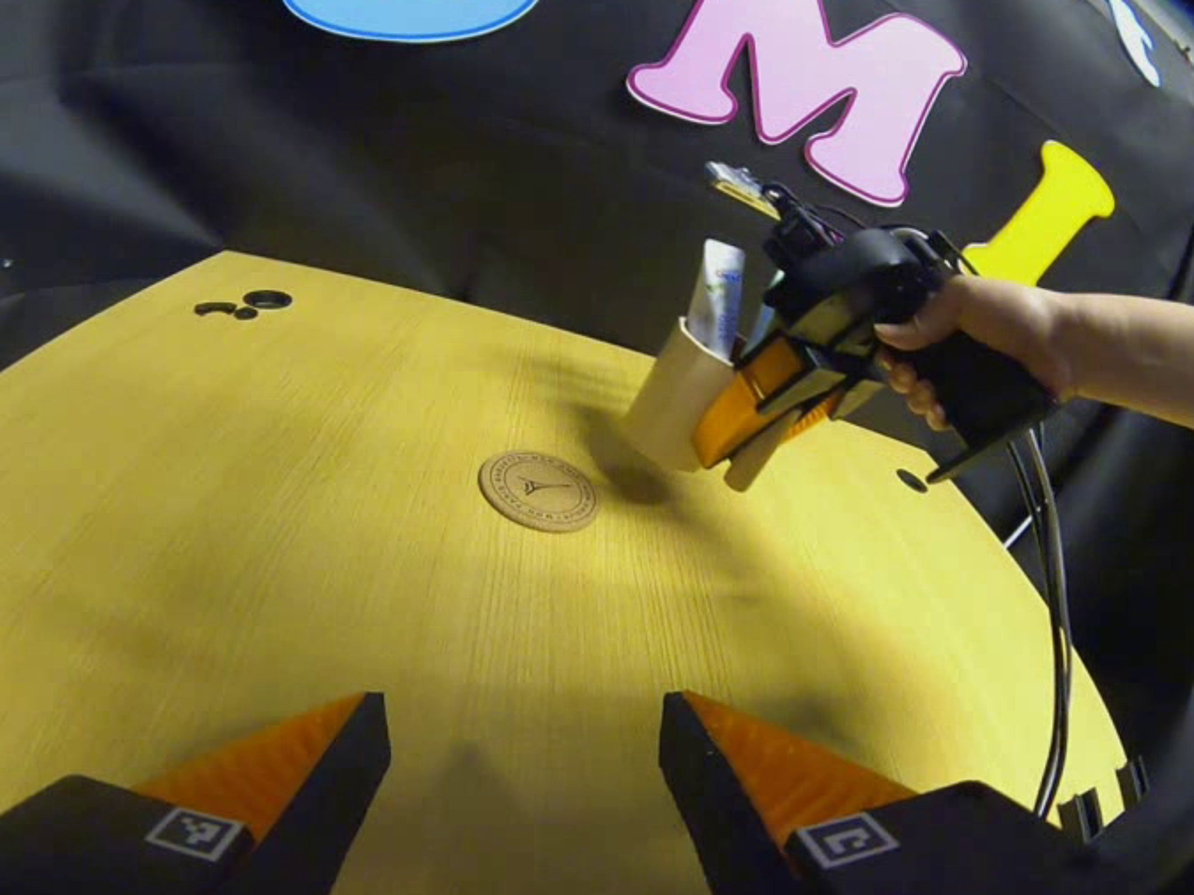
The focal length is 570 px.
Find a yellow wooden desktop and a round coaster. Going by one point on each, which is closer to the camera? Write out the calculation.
Yellow wooden desktop: pixel (200, 565), depth: about 23.9 cm
Round coaster: pixel (540, 490), depth: about 38.3 cm
Depths: 23.9 < 38.3
Closer to the camera: yellow wooden desktop
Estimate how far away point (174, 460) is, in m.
0.290
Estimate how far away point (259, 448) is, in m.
0.326
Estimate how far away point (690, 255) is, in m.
0.578
